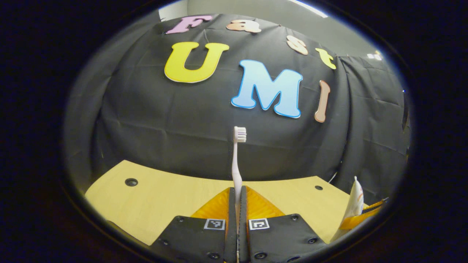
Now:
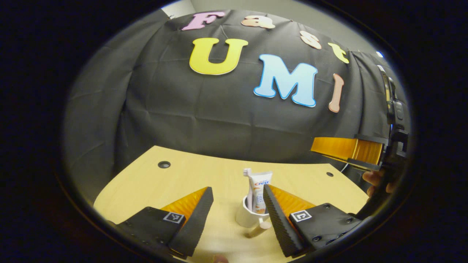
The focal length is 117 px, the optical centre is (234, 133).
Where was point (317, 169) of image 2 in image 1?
[304, 183]
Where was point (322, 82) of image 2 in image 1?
[308, 90]
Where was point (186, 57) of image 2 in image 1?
[163, 62]
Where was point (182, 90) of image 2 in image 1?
[154, 99]
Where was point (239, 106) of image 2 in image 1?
[214, 118]
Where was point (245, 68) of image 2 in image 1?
[224, 75]
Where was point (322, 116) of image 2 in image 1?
[307, 128]
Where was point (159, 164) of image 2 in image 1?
[126, 181]
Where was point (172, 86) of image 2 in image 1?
[145, 94]
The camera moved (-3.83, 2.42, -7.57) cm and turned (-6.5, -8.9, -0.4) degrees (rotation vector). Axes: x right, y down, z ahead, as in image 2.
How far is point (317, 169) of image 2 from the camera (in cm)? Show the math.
In image 1: (304, 183)
Lens distortion: too large to triangulate
Estimated depth ≈ 58.1 cm
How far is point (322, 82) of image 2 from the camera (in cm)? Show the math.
In image 1: (308, 90)
Lens distortion: too large to triangulate
Estimated depth ≈ 54.2 cm
